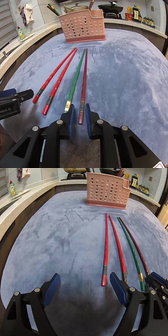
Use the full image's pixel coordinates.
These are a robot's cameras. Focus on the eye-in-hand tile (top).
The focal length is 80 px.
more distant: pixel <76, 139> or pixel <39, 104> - pixel <39, 104>
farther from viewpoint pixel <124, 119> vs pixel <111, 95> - pixel <111, 95>
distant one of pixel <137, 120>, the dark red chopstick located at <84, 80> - the dark red chopstick located at <84, 80>
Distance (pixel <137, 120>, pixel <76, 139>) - 9.9 cm
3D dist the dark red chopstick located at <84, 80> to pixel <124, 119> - 10.9 cm
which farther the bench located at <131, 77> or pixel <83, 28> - pixel <83, 28>
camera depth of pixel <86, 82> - 16.5 cm
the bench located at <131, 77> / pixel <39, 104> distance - 20.4 cm
